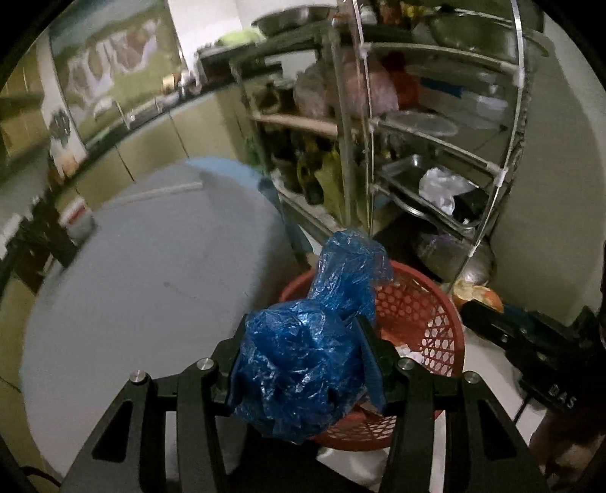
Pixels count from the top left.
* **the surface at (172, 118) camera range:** 1.147 meters.
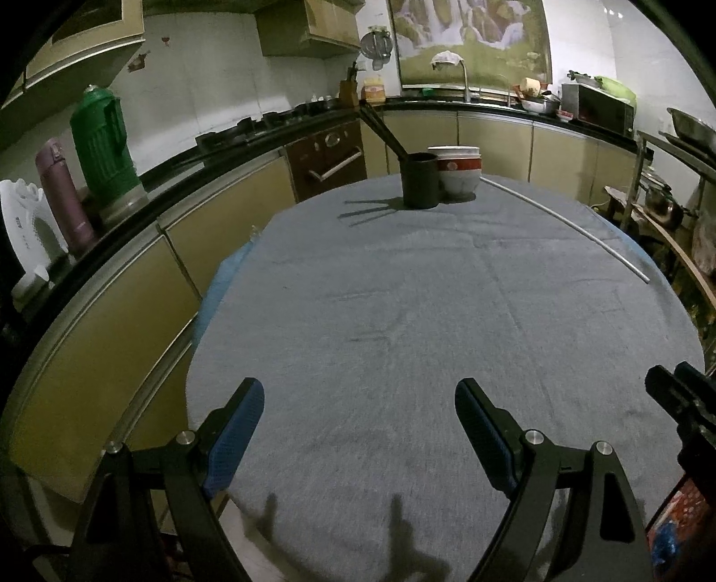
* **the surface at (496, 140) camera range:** 1.140 meters.
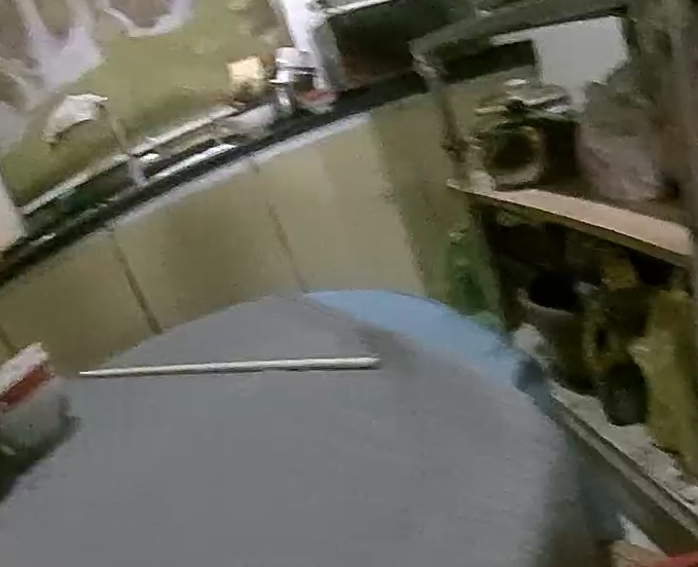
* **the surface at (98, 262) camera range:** 1.658 meters.
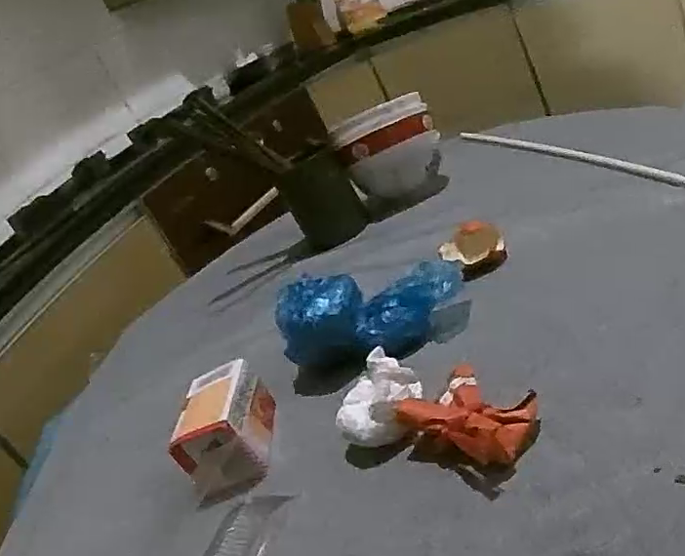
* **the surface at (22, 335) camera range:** 0.756 meters.
